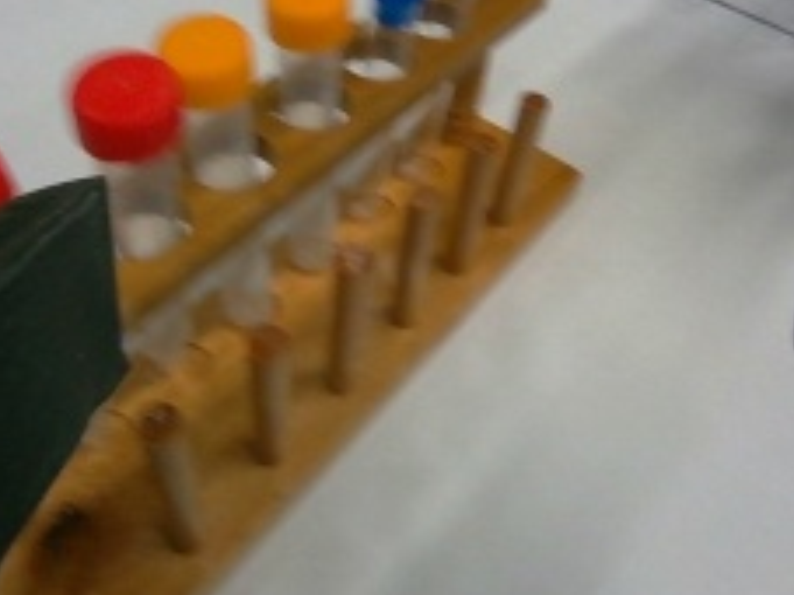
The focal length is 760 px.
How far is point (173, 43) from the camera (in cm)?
16.2
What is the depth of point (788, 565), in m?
0.22
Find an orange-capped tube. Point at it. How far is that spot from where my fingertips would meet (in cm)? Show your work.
Where the fingertips would meet: at (452, 237), depth ~ 11.4 cm
Orange-capped tube: at (204, 50), depth ~ 16.1 cm
Ahead = object depth - fingertip depth = 16.1 - 11.4 = 4.7 cm
Right of the fingertips ~ -4.8 cm
Down from the fingertips ~ -3.6 cm
Distance = sqrt(ahead**2 + right**2 + down**2) = sqrt(4.7**2 + (-4.8)**2 + (-3.6)**2) = 7.6 cm
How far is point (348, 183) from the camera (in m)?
0.28
